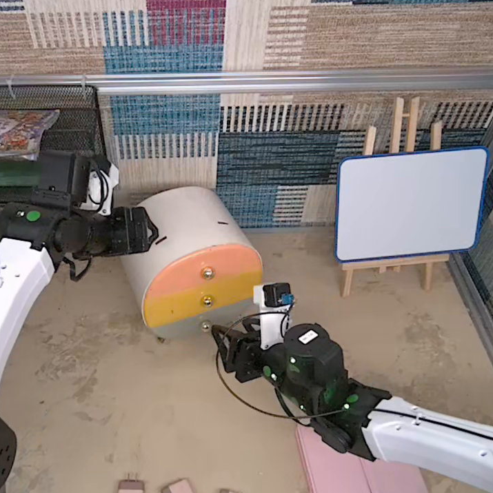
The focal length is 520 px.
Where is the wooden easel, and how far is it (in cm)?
(349, 269), 107.8 cm
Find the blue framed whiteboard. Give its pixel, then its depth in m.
(389, 205), 1.030 m
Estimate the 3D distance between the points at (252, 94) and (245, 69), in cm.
5.6
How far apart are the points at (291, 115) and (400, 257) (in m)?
0.364
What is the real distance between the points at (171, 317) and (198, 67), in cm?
46.1
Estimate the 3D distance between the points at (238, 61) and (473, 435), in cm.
72.7
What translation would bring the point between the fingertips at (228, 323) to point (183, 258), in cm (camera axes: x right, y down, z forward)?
-7.3, -10.6, 1.7
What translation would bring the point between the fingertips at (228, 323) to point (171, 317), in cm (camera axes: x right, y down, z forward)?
-9.3, -0.3, 10.3
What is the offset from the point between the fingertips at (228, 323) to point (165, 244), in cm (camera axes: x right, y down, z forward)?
-10.2, -13.0, 4.8
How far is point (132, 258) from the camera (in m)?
0.995
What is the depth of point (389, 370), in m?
0.999
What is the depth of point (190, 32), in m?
0.902
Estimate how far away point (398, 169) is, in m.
1.007
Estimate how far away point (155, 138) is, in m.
1.083
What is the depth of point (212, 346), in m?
1.040
